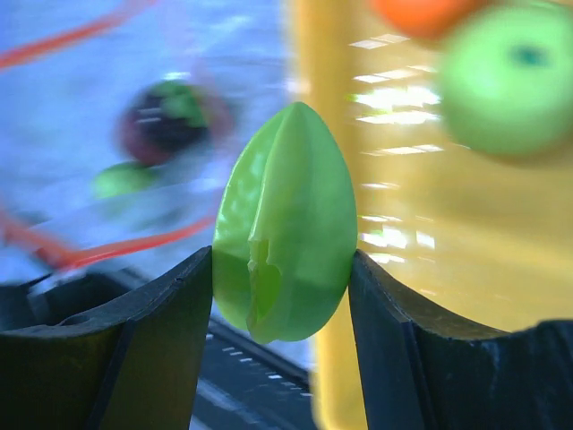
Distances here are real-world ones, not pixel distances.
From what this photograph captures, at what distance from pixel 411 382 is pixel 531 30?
6.96 inches

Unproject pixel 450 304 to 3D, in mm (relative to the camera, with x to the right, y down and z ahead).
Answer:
(119, 69, 265)

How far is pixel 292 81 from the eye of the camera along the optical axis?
0.311 m

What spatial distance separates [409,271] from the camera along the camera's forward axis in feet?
0.911

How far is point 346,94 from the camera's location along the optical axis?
280 mm

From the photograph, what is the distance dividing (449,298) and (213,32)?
0.325 metres

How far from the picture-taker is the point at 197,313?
12.0 cm

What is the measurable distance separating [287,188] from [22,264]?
698 millimetres

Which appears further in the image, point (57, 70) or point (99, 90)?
point (57, 70)

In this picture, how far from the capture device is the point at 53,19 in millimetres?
484

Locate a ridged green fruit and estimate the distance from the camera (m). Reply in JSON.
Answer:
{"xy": [282, 224], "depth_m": 0.122}

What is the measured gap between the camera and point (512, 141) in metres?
0.196

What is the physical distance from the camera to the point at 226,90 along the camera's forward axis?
34.9 cm

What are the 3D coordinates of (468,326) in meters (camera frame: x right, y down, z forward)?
(0.035, 0.023, 0.070)

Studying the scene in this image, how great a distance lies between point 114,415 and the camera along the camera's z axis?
2.76 inches

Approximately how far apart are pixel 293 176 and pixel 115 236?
0.430m

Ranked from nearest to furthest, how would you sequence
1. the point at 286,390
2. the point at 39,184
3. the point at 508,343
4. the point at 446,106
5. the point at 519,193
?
the point at 508,343
the point at 446,106
the point at 519,193
the point at 286,390
the point at 39,184

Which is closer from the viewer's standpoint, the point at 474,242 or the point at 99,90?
the point at 474,242
